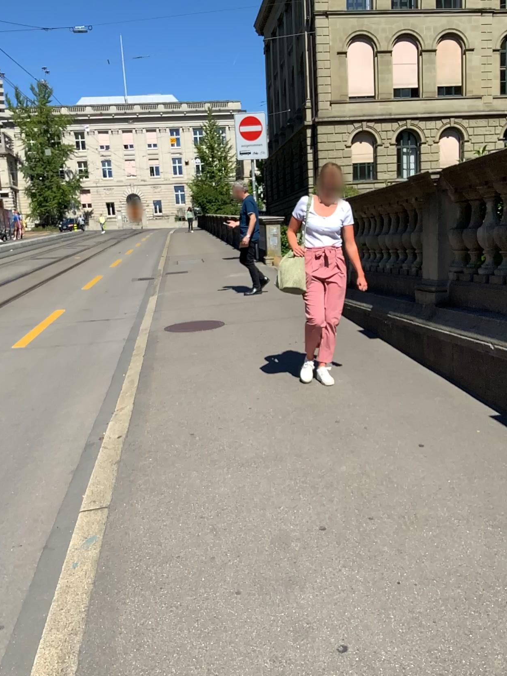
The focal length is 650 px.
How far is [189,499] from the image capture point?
10.4ft

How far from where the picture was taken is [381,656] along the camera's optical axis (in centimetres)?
198

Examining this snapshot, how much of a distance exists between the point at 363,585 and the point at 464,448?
1428mm

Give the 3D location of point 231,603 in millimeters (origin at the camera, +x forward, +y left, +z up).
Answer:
(2307, 76, -949)

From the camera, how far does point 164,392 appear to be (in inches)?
196

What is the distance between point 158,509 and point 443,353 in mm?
2647

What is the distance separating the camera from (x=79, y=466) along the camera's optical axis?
3683 millimetres

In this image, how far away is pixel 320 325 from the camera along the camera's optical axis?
4940 mm

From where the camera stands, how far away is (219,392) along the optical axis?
4.92 meters

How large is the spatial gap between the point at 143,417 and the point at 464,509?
236 cm

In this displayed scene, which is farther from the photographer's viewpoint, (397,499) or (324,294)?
(324,294)

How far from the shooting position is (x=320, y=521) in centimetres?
285

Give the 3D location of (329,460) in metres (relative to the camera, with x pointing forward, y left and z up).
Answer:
(3.53, -0.42, -0.66)

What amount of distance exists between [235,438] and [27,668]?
196 centimetres

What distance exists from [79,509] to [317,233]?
8.79ft

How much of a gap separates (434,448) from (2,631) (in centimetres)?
229

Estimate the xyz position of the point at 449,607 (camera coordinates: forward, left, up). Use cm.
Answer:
(218, -66, -91)

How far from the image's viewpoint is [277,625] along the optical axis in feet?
7.11

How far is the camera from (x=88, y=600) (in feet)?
7.96
